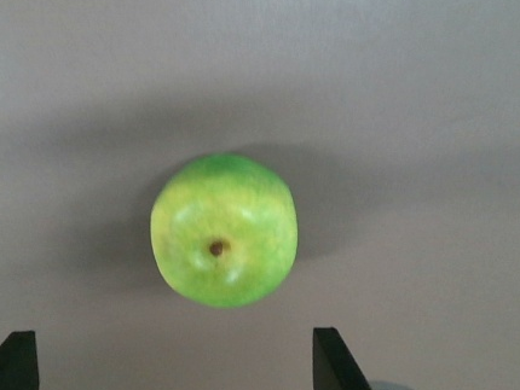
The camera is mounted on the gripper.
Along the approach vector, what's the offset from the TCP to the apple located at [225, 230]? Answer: 6.6 cm from the fingertips.
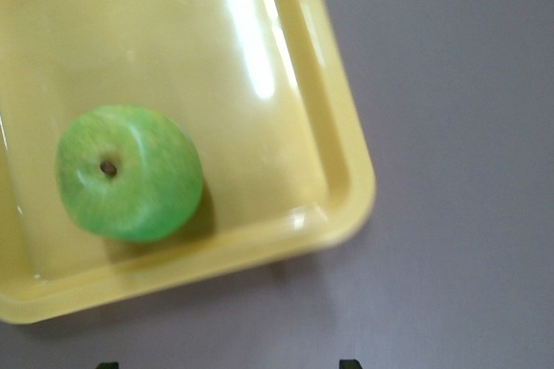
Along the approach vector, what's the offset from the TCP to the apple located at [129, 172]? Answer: 3.2 cm from the fingertips.
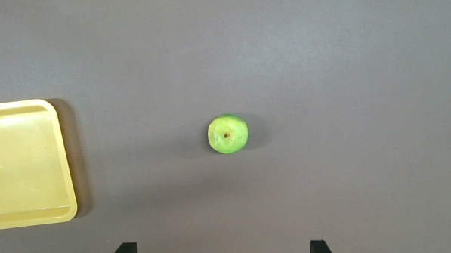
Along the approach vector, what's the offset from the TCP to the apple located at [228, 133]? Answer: 39.3 cm from the fingertips.
